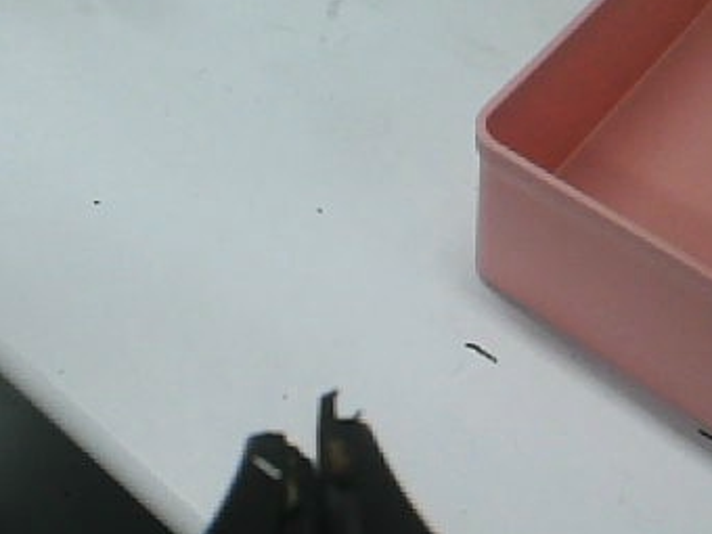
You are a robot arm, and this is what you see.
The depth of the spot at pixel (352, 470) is 4.0 in.
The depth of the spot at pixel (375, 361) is 17.5 in.
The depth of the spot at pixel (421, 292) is 18.2 in.
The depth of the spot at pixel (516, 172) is 14.9 in.
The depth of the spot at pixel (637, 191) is 19.2 in.
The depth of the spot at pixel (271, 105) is 20.4 in.
